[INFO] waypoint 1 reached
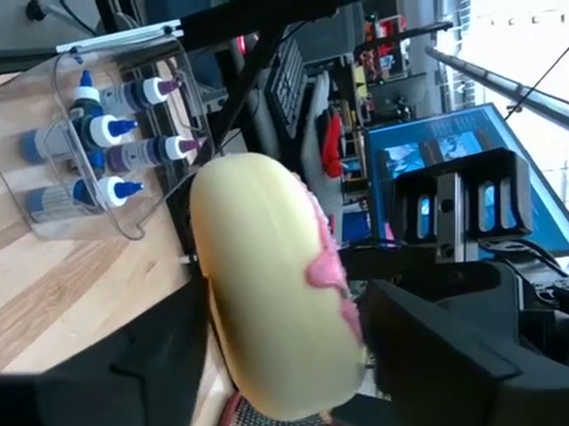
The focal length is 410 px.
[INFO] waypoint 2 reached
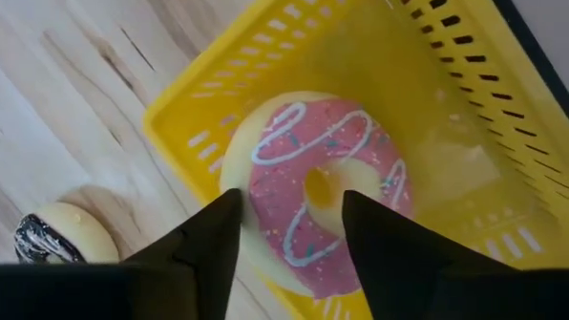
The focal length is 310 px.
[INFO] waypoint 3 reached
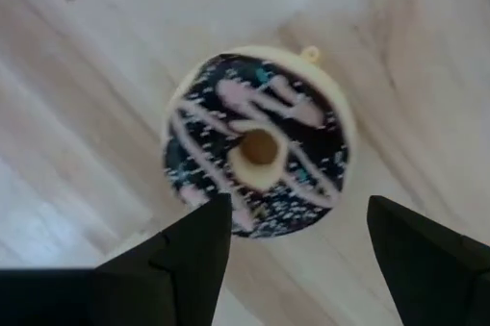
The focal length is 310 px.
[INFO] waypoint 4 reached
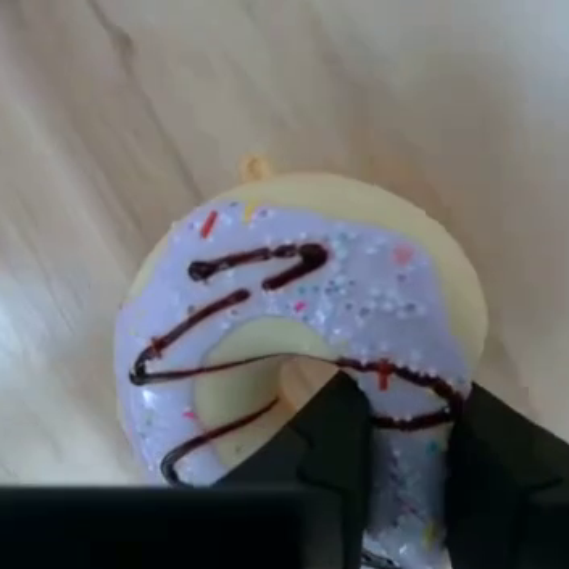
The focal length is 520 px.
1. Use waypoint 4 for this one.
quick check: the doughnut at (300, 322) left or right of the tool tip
left
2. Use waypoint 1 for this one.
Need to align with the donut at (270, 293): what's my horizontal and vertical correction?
left: 0.6 centimeters, then up: 0.9 centimeters
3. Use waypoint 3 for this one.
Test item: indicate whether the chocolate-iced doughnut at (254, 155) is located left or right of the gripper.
left
